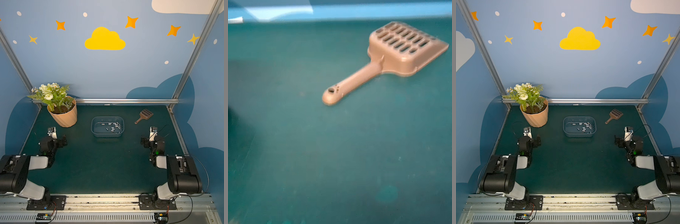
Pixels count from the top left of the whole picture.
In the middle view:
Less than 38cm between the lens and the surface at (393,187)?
Yep
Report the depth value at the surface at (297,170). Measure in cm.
21.2cm
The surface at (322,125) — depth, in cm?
24.9cm
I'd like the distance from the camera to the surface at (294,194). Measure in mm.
195mm
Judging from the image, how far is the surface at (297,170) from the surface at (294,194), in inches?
1.0in
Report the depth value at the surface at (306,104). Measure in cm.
27.6cm
